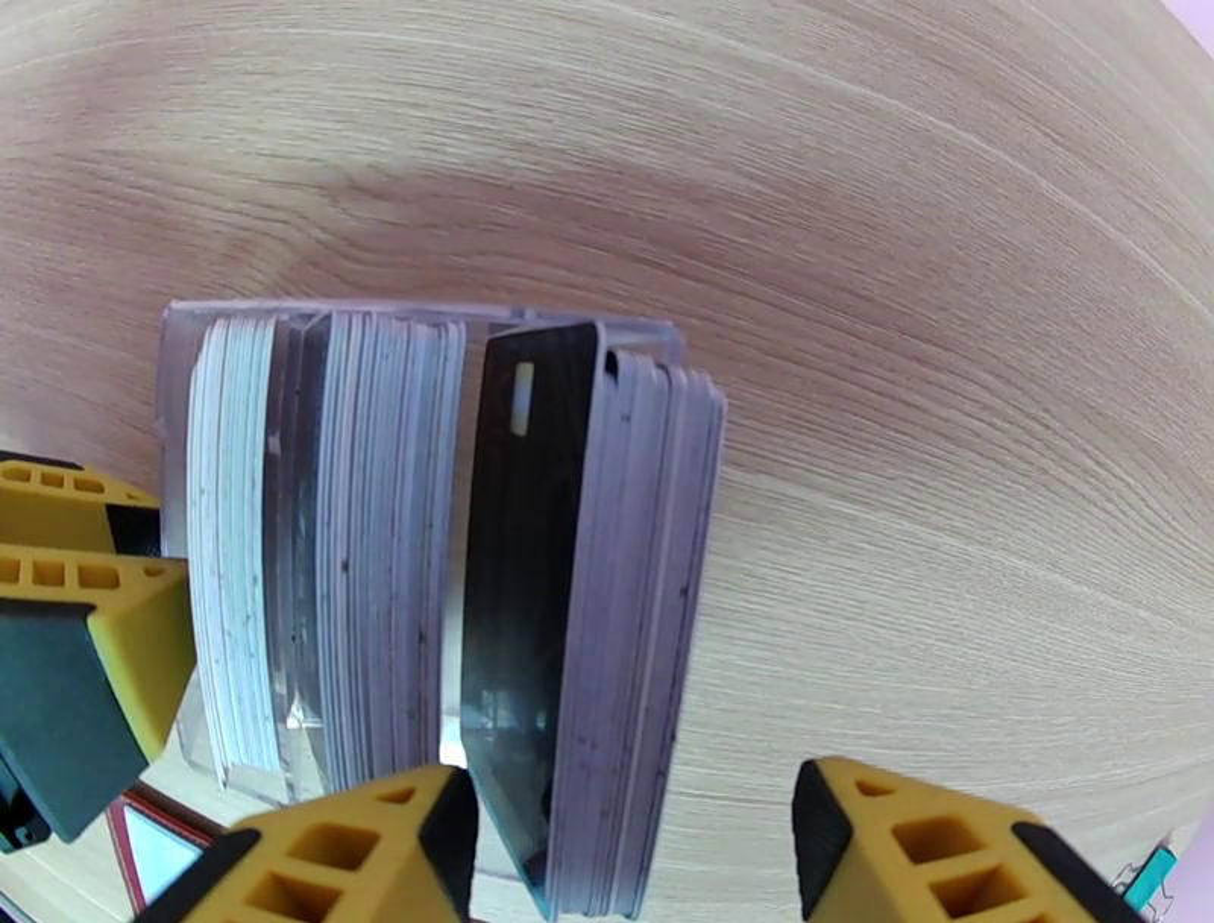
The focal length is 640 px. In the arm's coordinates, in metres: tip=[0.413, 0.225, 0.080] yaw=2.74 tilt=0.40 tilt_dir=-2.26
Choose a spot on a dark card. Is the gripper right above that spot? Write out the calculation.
Dark card: pixel (540, 372)
Going straight down, the gripper lands at: (643, 795)
Gap right in the image ≈ -0.013 m
Gap up in the image ≈ 0.064 m
Image right, in the arm's axes = (cos(yaw), sin(yaw)) = (cos(2.74), sin(2.74)) = (-0.920, 0.391)
Image up, in the arm's axes = (-sin(yaw), cos(yaw)) = (-0.391, -0.920)
Move = gap right * image right + gap up * image up = -0.013 * (-0.920, 0.391) + 0.064 * (-0.391, -0.920) = (-0.013, -0.064) m
Goal = tip + move = (0.413, 0.225) + (-0.013, -0.064) = (0.400, 0.161) m
Length of the move = sqrt((-0.013)^2 + (-0.064)^2) = 0.065 m
Lined up (within 0.02 m)? 0.065 >= 0.02, so no
